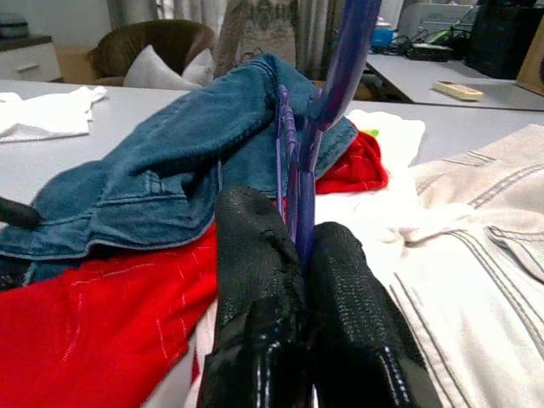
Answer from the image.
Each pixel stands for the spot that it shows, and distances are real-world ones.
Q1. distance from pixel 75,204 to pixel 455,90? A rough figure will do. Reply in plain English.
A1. About 81 cm, straight-line.

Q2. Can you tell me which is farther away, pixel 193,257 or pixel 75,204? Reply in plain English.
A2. I'd go with pixel 75,204.

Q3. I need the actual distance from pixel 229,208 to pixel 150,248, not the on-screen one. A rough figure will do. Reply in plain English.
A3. Just about 15 cm.

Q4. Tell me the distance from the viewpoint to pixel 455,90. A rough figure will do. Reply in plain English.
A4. I'd estimate 79 cm.

